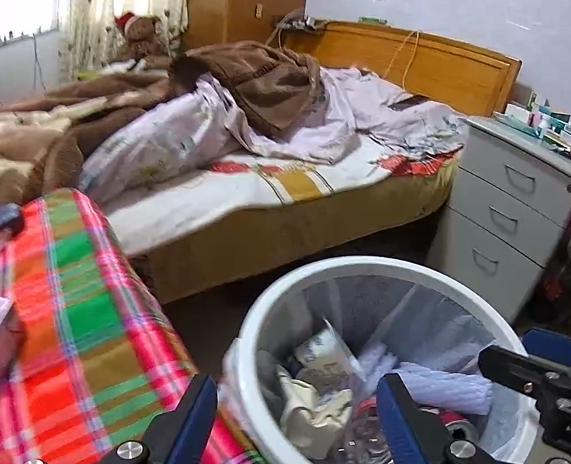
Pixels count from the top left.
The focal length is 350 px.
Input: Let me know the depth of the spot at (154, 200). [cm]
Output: Roughly 64.1 cm from the viewpoint.
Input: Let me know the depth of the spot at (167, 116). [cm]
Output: Roughly 68.6 cm from the viewpoint.
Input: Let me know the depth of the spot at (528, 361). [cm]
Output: Roughly 13.4 cm from the viewpoint.
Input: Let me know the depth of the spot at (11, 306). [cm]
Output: Roughly 20.6 cm from the viewpoint.
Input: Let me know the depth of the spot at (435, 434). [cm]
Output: Roughly 7.4 cm from the viewpoint.
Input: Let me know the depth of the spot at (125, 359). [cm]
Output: Roughly 21.8 cm from the viewpoint.
